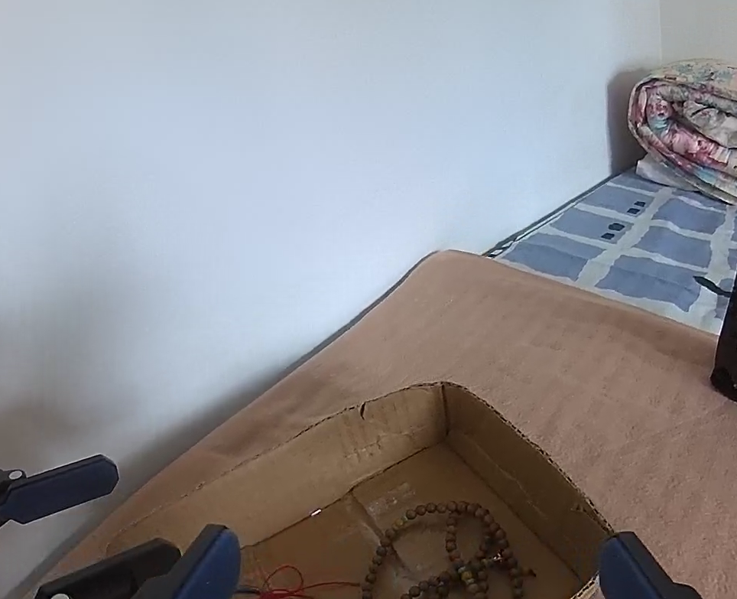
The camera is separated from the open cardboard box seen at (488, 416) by 10.8 in.
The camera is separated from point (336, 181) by 17.9 in.
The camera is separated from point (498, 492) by 10.9 in.
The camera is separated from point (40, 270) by 11.0 in.
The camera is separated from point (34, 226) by 10.6 in.
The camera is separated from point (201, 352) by 15.5 in.
